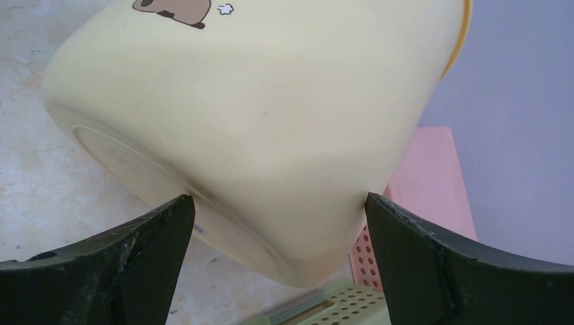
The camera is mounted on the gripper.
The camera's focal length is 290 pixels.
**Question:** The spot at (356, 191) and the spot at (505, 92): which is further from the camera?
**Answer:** the spot at (505, 92)

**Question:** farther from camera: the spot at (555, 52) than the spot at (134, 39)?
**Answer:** yes

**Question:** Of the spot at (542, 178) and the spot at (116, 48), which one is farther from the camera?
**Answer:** the spot at (542, 178)

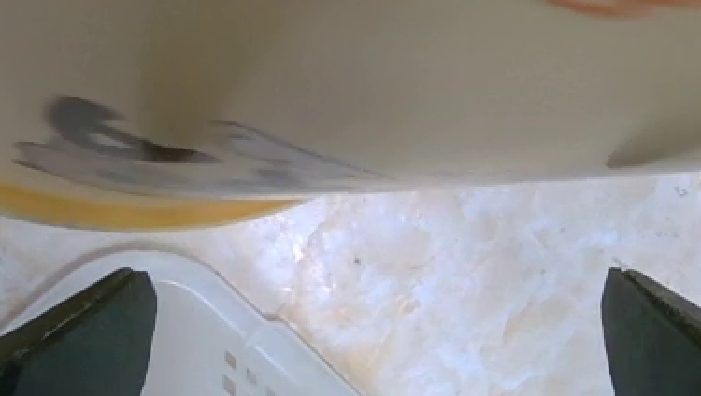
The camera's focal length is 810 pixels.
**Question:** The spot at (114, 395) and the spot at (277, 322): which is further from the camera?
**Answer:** the spot at (277, 322)

